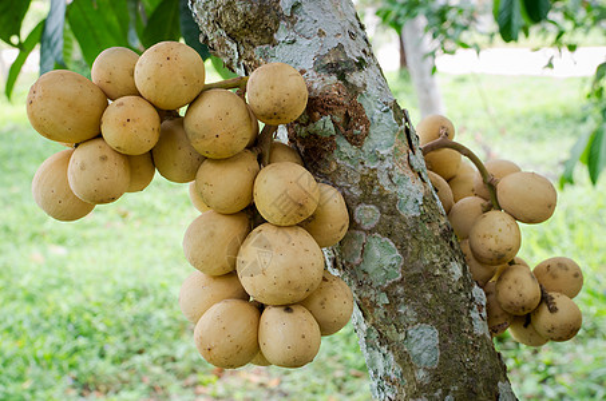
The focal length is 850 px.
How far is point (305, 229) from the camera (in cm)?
41.3
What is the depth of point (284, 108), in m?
0.394
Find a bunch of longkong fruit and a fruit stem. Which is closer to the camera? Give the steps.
Bunch of longkong fruit: at (228, 186), depth ≈ 40.2 cm
Fruit stem: at (471, 157), depth ≈ 48.5 cm
Compare the depths: 40.2 < 48.5
Answer: bunch of longkong fruit
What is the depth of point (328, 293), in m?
0.411
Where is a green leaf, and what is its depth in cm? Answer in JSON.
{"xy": [23, 58], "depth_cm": 69.2}
